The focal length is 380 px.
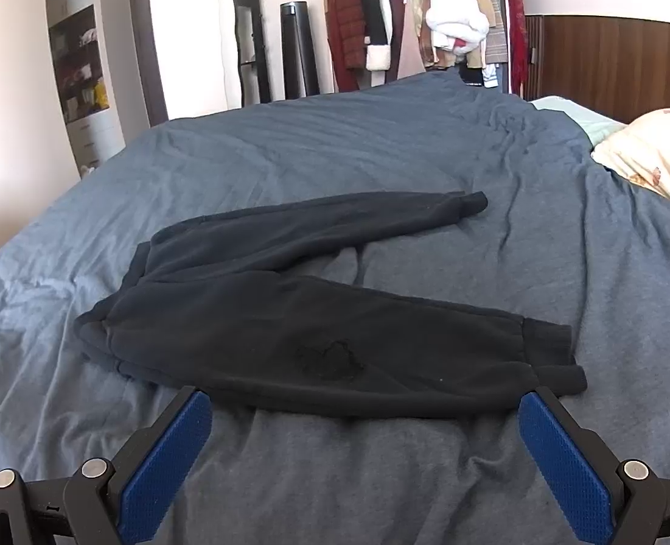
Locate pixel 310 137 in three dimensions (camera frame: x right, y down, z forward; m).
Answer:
(-0.073, -0.371, 0.998)

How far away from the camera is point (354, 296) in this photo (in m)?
0.386

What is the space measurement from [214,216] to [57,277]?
0.327 meters

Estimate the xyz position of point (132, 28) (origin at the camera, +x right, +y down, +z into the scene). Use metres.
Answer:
(-2.156, -2.492, 2.871)

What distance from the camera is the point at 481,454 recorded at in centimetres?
24.0

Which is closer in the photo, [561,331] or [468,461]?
[468,461]

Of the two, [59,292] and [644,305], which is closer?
[644,305]

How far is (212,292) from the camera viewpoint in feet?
1.387

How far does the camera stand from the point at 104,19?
2.436 meters

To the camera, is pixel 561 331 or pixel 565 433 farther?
pixel 561 331

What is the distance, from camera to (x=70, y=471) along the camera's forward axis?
0.221 m

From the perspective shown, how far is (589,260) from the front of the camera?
0.398 meters

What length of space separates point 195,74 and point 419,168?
1.773 m

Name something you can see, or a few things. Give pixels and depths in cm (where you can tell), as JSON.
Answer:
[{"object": "clothes rack", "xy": [421, 10], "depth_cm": 131.8}, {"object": "wooden headboard", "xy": [664, 64]}]

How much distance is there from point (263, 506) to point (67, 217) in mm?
904

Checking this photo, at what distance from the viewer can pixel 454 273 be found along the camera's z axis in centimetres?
43.8

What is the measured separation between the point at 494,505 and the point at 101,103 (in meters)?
4.221

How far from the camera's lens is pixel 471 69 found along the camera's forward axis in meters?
1.501
